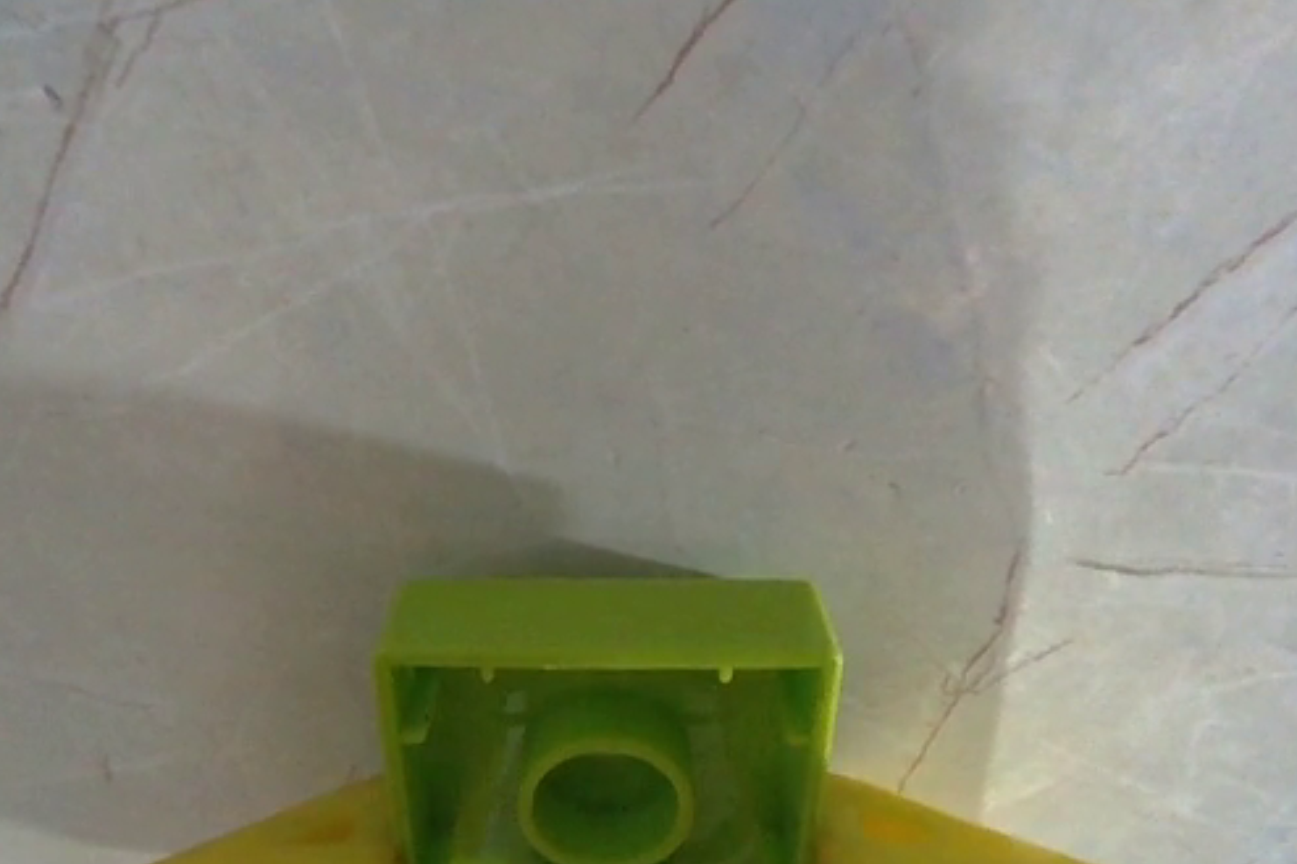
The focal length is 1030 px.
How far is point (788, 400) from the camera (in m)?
0.08
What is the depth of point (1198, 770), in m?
0.09
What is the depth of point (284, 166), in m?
0.07
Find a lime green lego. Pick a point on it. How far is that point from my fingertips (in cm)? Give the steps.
Where the fingertips would meet: pixel (605, 837), depth ≈ 9.3 cm
Lime green lego: pixel (607, 744), depth ≈ 7.2 cm
Forward = object depth - fingertip depth = 7.2 - 9.3 = -2.1 cm
Right of the fingertips ≈ 0.0 cm
Down from the fingertips ≈ -1.4 cm
Distance = sqrt(forward^2 + right^2 + down^2) = sqrt((-2.1)^2 + 0.0^2 + (-1.4)^2) = 2.5 cm
